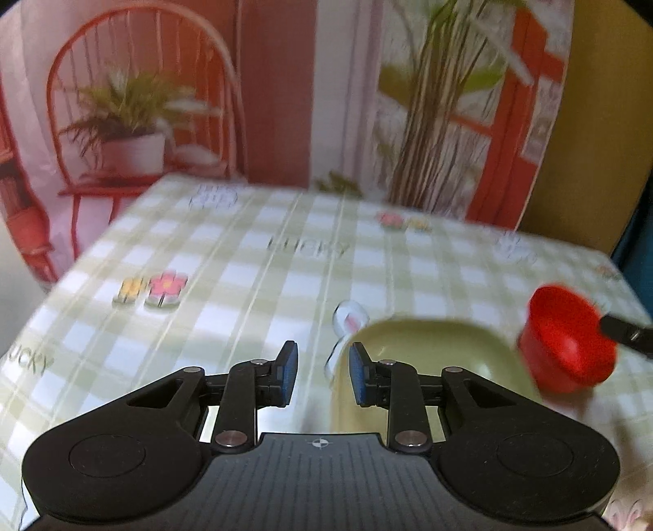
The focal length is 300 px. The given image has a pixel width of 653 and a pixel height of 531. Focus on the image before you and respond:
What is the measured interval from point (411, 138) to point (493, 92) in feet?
0.45

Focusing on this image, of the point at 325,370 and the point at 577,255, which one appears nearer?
the point at 325,370

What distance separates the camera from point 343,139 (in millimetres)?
401

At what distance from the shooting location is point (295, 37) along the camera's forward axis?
295 millimetres

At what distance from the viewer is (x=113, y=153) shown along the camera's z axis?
419 mm

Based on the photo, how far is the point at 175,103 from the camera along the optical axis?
367mm

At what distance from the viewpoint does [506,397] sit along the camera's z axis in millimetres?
68

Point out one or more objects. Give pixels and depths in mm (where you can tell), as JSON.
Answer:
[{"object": "red bowl", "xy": [567, 339], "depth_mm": 247}, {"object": "pale green plate", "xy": [433, 360]}]

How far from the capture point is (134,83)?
0.33m

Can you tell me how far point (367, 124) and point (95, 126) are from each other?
0.46m

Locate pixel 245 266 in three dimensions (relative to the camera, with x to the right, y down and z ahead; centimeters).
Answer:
(-7.5, -0.7, 29.7)

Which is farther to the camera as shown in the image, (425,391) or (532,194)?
(532,194)

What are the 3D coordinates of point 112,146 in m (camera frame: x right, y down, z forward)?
(-0.367, -0.223, 0.409)

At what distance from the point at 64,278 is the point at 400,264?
38.5cm

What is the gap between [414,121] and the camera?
358 millimetres

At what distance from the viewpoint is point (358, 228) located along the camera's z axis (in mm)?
369

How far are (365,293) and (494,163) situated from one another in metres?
0.28

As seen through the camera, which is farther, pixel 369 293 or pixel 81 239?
pixel 81 239
